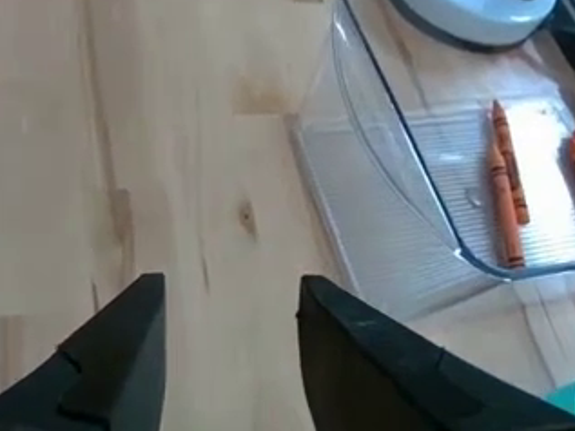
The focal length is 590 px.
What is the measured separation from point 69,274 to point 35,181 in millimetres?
54

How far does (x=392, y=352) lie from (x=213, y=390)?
203 millimetres

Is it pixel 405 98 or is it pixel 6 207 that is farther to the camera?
pixel 405 98

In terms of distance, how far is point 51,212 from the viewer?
0.279 meters

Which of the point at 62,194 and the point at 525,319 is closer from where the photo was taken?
the point at 62,194

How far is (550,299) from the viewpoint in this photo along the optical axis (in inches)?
14.08

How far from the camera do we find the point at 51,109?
0.307 m

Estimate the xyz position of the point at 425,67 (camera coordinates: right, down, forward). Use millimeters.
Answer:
(91, -101, 421)

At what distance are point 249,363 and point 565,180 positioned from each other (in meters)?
0.249

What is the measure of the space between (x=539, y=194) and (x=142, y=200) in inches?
9.73

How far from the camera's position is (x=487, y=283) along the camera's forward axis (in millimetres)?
230

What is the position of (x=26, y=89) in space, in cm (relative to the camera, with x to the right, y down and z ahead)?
(-14.4, -7.0, 30.8)

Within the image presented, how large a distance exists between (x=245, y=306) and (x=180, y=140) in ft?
0.331

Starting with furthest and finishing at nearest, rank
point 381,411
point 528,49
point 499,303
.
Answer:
point 528,49
point 499,303
point 381,411

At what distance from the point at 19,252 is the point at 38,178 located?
4.2 cm

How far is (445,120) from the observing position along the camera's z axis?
1.316 ft

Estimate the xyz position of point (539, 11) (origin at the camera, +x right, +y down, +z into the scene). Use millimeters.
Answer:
(173, -143, 445)

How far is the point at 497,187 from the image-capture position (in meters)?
0.376

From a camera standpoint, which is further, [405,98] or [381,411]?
[405,98]

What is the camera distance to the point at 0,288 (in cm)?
25.3

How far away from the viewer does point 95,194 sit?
0.292m

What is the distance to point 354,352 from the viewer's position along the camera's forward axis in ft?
0.273

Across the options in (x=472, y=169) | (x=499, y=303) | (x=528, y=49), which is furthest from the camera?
(x=528, y=49)
